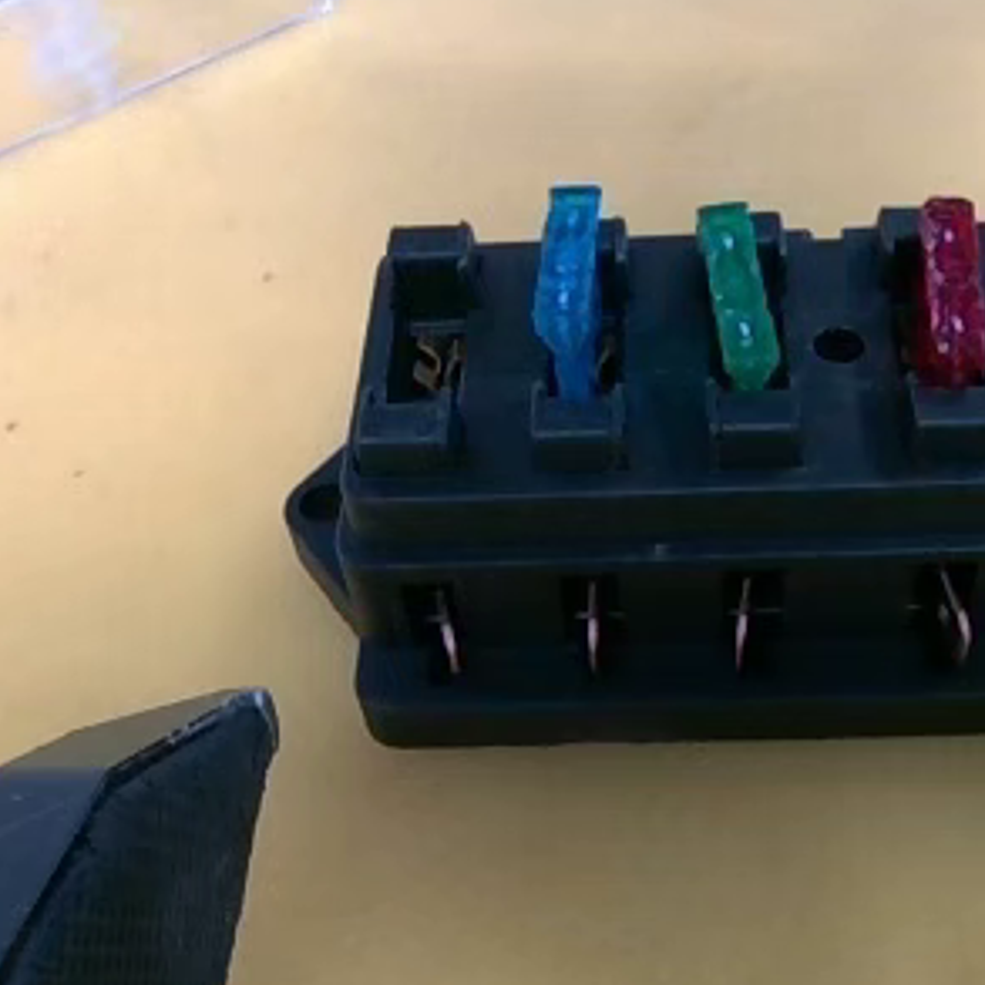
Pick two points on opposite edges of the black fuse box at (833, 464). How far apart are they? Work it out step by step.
Real span ≈ 4.9 cm
Edges: (827, 241), (842, 735)
Span in the image = √((842 - 827)² + (735 - 241)²) = 494 px
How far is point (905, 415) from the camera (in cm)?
11.6
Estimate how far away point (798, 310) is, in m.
0.127
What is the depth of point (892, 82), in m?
0.193
